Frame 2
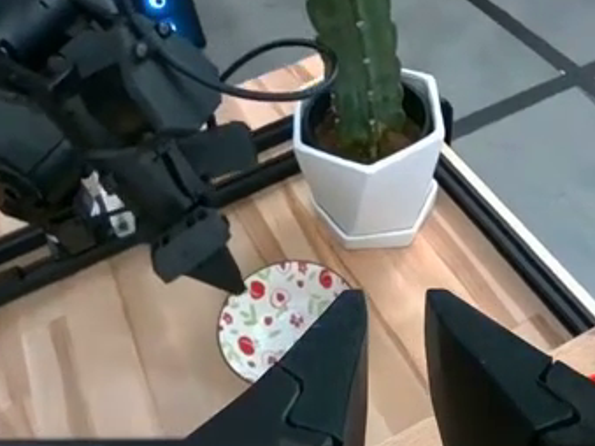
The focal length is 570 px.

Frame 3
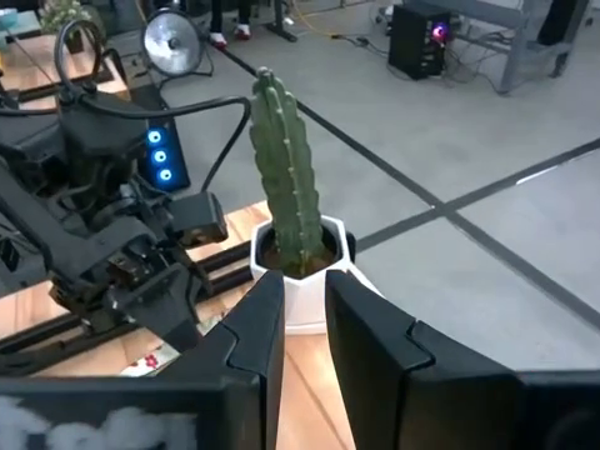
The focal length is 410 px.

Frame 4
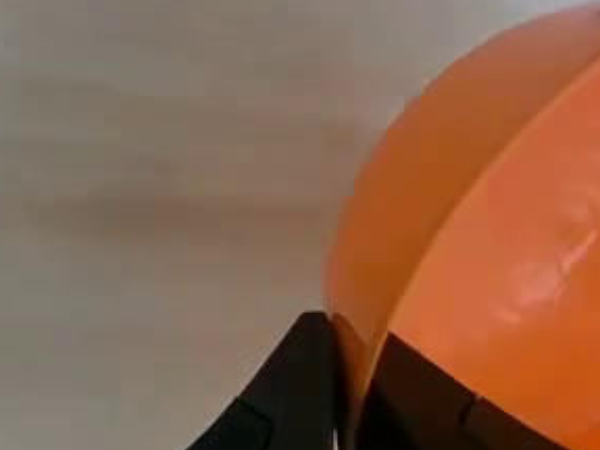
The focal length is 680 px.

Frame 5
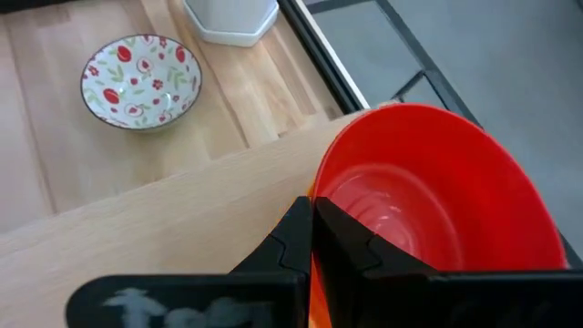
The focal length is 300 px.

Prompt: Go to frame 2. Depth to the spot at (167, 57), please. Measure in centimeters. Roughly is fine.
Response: 36

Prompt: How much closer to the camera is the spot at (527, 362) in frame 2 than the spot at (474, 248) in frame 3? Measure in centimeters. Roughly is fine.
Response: 188

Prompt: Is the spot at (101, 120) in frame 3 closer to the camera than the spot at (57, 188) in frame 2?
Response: Yes.

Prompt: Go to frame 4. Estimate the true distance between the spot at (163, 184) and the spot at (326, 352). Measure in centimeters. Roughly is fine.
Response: 7

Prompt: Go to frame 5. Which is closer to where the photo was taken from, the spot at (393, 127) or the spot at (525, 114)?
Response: spot at (393, 127)

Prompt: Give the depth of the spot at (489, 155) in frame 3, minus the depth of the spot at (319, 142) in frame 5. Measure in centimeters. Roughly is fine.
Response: 233

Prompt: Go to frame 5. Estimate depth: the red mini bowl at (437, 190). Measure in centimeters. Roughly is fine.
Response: 16

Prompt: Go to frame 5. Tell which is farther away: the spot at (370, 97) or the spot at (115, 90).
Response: spot at (370, 97)

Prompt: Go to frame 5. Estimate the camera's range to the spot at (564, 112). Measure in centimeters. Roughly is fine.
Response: 170

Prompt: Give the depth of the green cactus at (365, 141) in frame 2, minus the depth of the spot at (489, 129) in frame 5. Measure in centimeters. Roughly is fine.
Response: -107

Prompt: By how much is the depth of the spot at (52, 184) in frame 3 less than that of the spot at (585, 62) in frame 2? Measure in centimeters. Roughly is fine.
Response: 165

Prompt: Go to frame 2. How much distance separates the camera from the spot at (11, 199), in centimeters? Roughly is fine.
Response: 53

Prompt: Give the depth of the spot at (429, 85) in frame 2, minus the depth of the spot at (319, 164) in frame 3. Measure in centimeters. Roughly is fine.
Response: -203

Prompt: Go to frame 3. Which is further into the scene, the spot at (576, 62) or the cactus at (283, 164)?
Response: spot at (576, 62)

